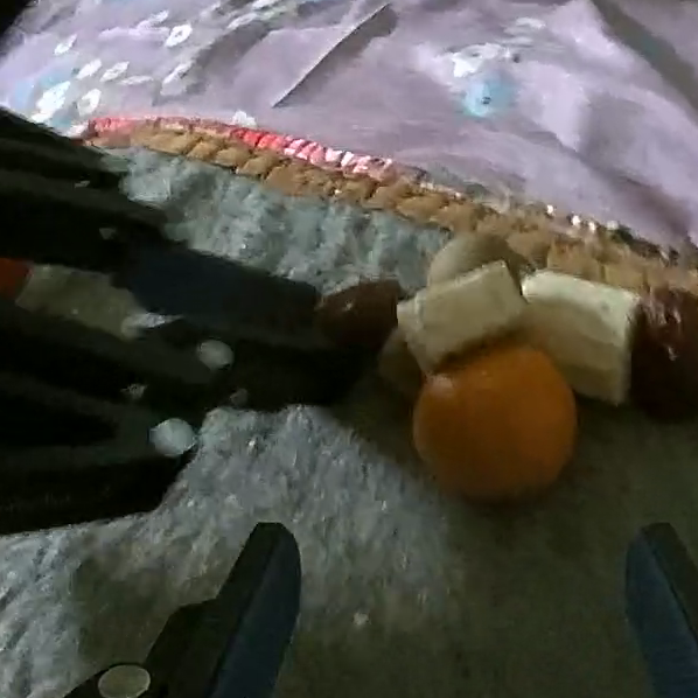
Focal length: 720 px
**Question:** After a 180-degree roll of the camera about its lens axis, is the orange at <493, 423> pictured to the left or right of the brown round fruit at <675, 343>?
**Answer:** right

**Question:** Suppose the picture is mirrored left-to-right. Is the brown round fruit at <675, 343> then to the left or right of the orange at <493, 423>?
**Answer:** left

